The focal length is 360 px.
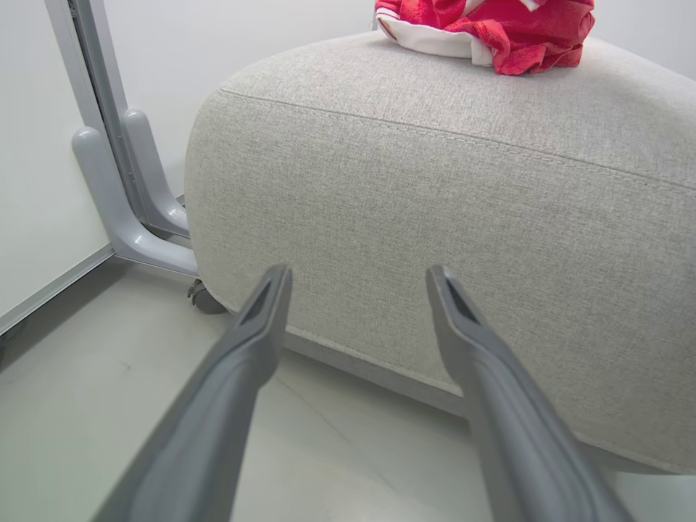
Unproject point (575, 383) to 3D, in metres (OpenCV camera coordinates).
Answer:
(0.167, 0.091, 0.252)

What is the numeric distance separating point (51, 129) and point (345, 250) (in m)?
0.388

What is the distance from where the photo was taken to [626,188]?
0.195 metres

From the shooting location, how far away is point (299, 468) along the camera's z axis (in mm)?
379

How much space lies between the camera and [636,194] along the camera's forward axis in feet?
0.634

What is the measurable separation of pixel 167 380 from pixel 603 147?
504 millimetres

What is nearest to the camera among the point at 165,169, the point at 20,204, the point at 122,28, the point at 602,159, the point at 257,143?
the point at 602,159

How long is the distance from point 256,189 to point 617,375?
299 mm

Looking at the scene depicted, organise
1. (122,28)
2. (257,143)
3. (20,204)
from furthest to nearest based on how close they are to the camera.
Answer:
(122,28), (20,204), (257,143)

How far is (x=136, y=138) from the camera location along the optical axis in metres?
0.514

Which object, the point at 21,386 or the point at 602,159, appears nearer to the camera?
the point at 602,159

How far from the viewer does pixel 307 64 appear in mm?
295

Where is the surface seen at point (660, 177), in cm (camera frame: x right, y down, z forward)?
(18.3, -4.9, 19.1)

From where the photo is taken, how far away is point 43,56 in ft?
1.226

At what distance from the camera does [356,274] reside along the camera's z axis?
0.932 ft

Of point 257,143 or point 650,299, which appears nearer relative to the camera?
point 650,299

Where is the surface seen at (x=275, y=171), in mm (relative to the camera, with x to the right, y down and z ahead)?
(-56, -69, 273)

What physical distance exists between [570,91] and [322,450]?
0.411 m

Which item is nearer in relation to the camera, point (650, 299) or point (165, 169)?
point (650, 299)

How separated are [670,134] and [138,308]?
2.075 ft

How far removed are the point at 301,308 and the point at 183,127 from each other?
0.440 m

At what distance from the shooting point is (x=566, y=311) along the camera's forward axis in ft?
0.743

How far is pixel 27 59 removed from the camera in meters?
0.361
